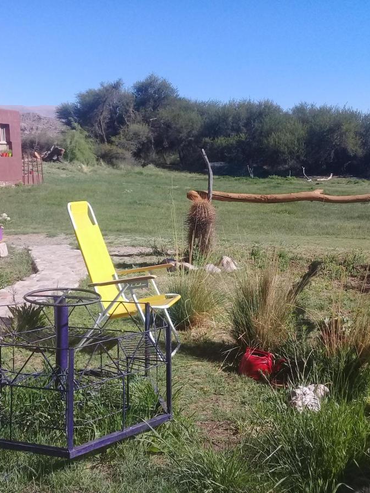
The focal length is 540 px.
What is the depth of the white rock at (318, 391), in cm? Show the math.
Endpoints: (309, 389), (329, 389)
True size ~ 11.3 cm
Size in pixels = 329 - 309 = 20 px
Depth = focal length * true size / size in pixels = 540 * 11.3 / 20 = 305.1 cm
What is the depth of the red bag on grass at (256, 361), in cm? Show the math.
Endpoints: (240, 359), (273, 370)
True size ~ 23.8 cm
Size in pixels = sqrt((273 - 240)**2 + (370 - 359)**2) = 35 px
Depth = focal length * true size / size in pixels = 540 * 23.8 / 35 = 367.2 cm
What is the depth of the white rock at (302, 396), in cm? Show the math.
Endpoints: (289, 401), (320, 401)
True size ~ 16.9 cm
Size in pixels = 320 - 289 = 31 px
Depth = focal length * true size / size in pixels = 540 * 16.9 / 31 = 294.4 cm
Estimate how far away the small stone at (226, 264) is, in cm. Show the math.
Endpoints: (218, 266), (237, 266)
True size ~ 25.4 cm
Size in pixels = 237 - 218 = 19 px
Depth = focal length * true size / size in pixels = 540 * 25.4 / 19 = 721.9 cm
